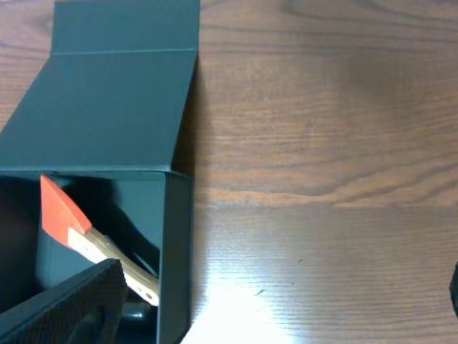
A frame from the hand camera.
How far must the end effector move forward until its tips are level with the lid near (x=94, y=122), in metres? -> 0.266 m
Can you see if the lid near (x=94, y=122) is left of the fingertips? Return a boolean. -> true
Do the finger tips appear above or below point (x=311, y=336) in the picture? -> above
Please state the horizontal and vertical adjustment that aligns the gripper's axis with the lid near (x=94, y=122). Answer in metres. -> 0.199 m to the left; 0.024 m down
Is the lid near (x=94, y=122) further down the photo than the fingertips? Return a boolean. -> false
